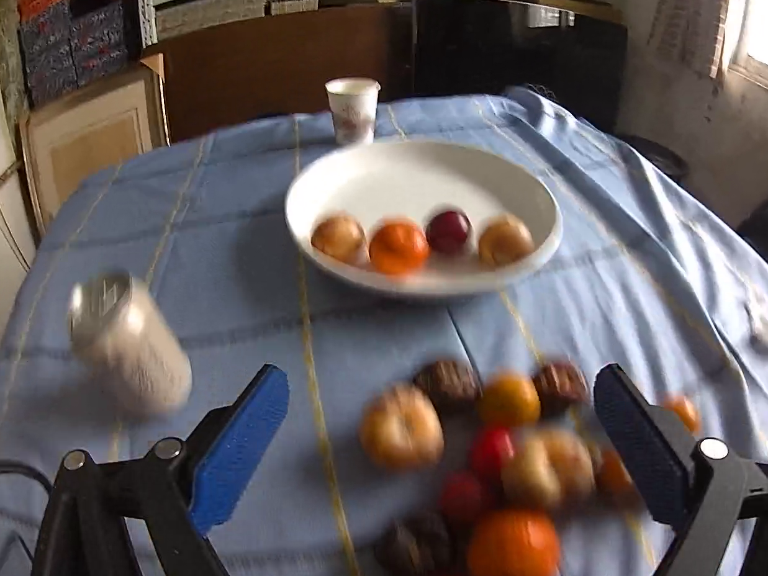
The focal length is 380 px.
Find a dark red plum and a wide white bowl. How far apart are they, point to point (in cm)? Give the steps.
Dark red plum: pixel (449, 230), depth ≈ 31.0 cm
Wide white bowl: pixel (383, 171), depth ≈ 42.8 cm
Difference in the image plane ≈ 10.8 cm
Depth difference = 42.8 - 31.0 = 11.8 cm
Total distance = sqrt(difference in the image plane^2 + depth difference^2) = sqrt(10.8^2 + 11.8^2) = 16.0 cm
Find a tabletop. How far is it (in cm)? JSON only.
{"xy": [197, 226], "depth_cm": 35.0}
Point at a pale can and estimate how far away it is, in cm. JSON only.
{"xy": [130, 344], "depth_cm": 15.6}
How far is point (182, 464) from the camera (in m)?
0.06
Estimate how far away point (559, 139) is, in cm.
56.8
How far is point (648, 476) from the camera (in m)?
0.07
